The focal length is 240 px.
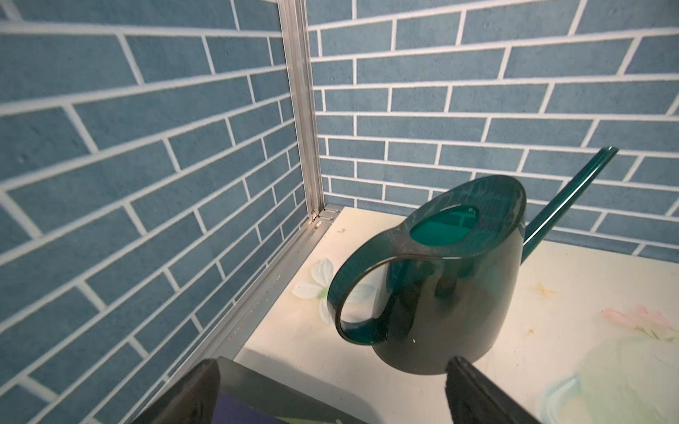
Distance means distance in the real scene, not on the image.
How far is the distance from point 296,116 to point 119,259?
0.347m

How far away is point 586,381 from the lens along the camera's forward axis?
23.1cm

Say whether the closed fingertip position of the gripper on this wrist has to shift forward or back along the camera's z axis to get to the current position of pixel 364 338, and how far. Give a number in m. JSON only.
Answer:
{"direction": "forward", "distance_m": 0.146}

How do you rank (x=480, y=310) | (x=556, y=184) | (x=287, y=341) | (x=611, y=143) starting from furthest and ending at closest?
(x=556, y=184), (x=611, y=143), (x=287, y=341), (x=480, y=310)

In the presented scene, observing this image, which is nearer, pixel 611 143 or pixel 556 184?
pixel 611 143

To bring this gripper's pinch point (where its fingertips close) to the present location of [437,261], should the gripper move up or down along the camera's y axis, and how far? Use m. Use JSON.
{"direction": "up", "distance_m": 0.025}

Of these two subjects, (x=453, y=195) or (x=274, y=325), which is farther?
(x=274, y=325)

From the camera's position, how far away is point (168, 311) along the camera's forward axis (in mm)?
288

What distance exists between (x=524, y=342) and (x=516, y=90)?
0.305 m

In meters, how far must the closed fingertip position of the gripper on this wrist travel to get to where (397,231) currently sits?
0.132

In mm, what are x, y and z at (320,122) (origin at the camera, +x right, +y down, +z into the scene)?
(-24, -197, 478)

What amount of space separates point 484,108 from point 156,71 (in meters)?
0.417

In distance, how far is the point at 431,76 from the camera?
361 mm

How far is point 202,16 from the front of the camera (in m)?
0.268

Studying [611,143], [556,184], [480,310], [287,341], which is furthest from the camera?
[556,184]

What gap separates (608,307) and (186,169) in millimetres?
530

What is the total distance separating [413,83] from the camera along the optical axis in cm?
37.7

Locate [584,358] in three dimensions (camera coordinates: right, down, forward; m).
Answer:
(0.264, 0.127, 0.247)

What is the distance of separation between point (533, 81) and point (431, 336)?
341 millimetres

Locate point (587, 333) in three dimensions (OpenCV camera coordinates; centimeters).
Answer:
(28.8, 11.1, 26.7)

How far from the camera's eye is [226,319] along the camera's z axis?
1.219ft

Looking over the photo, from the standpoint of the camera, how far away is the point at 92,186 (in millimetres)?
204

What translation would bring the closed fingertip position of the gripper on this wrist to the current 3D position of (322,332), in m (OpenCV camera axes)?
(-0.012, 0.071, 0.199)

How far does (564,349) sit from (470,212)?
0.191m

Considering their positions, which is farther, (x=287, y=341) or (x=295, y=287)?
(x=295, y=287)

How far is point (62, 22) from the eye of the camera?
175mm

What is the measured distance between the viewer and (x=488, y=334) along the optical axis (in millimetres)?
236
